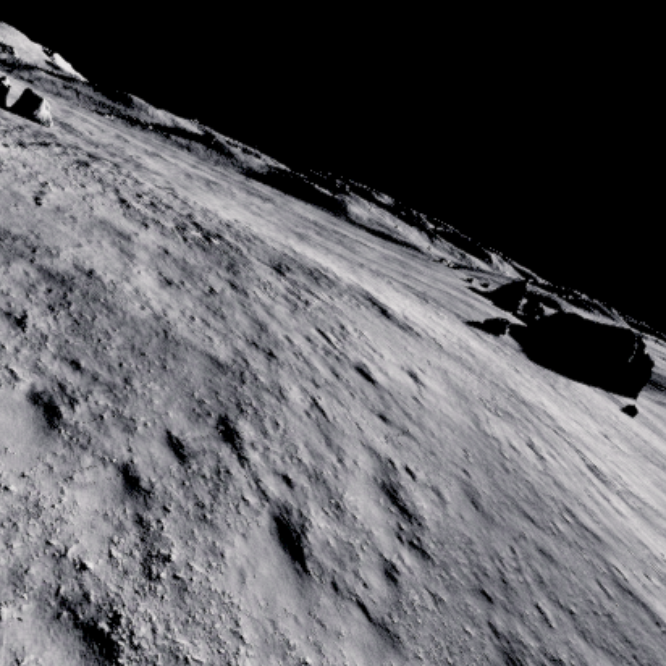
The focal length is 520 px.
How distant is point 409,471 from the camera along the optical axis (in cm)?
1193

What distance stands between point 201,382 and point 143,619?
505 centimetres

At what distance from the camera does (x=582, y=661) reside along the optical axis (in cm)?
947

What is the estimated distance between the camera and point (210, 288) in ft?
52.0

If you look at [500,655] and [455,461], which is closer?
[500,655]

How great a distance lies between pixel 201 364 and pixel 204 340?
1.21 m

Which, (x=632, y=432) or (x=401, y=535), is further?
(x=632, y=432)

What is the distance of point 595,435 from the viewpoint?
28.6m

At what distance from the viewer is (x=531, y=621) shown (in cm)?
969

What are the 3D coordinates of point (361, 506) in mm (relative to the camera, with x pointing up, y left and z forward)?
(-3195, -536, 9890)

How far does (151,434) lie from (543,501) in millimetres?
10988

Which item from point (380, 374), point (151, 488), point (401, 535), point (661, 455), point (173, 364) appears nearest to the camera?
point (151, 488)

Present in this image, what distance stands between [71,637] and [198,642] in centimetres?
135

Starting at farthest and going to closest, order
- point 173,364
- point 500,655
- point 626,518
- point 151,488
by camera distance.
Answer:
1. point 626,518
2. point 173,364
3. point 500,655
4. point 151,488

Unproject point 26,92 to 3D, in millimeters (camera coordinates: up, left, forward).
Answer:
(18045, 22919, 37701)

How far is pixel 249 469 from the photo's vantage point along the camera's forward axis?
898 centimetres

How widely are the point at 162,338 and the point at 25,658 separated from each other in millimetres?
6802

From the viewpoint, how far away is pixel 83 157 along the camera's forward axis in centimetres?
2713

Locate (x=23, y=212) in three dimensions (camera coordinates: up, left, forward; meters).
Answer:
(3.30, 8.39, 13.91)

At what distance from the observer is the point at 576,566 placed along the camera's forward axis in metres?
12.2

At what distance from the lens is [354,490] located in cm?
1020

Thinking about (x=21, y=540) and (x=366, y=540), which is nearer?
(x=21, y=540)

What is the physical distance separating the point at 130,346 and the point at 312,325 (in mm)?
7914
